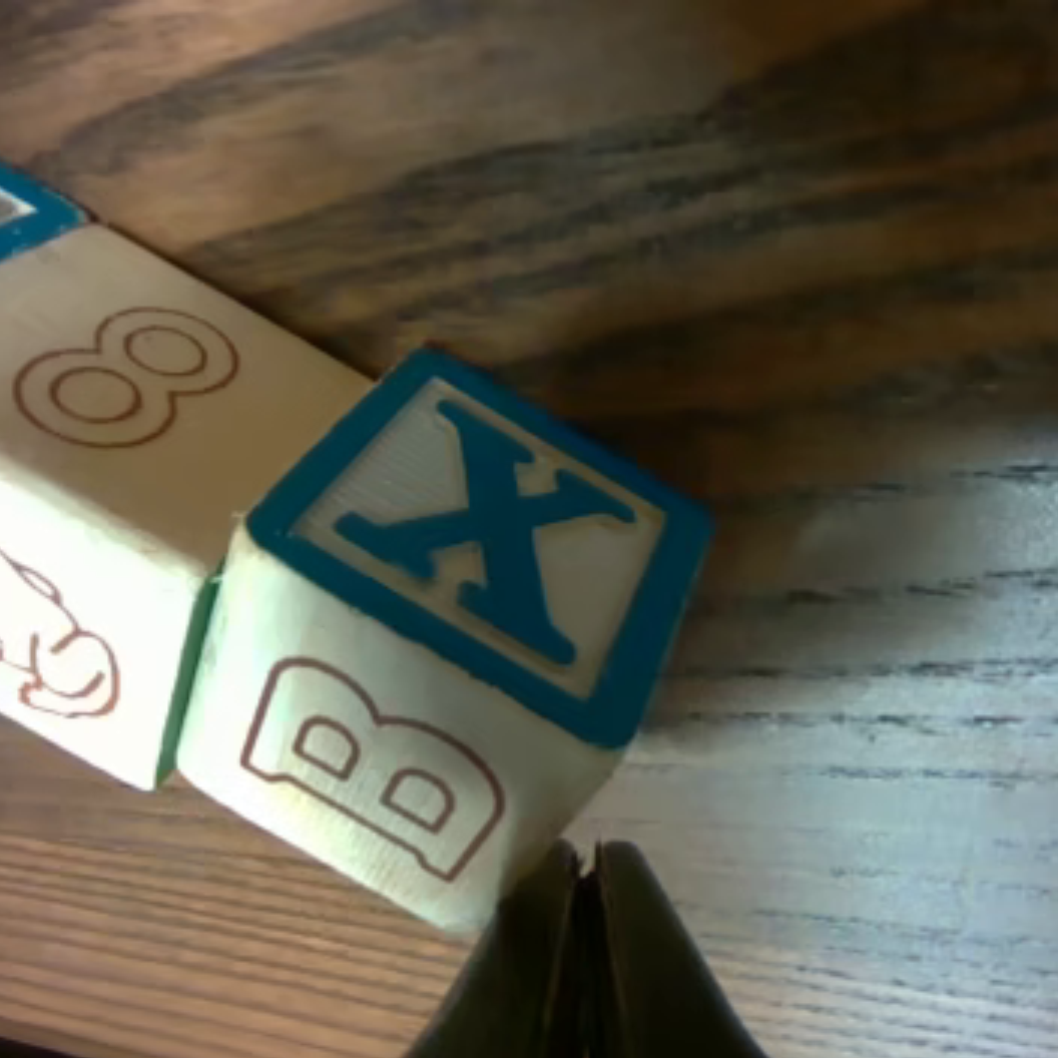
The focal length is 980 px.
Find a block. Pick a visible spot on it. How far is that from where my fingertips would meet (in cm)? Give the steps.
Where the fingertips would meet: at (578, 895), depth ≈ 9.5 cm
Block: at (458, 575), depth ≈ 7.2 cm
Forward = object depth - fingertip depth = 7.2 - 9.5 = -2.3 cm
Right of the fingertips ≈ -0.9 cm
Down from the fingertips ≈ -3.2 cm
Total distance = √(forward² + right² + down²) = √((-2.3)² + (-0.9)² + (-3.2)²) = 4.0 cm
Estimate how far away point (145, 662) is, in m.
0.075
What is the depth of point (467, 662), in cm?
6.8
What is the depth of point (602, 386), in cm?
8.2
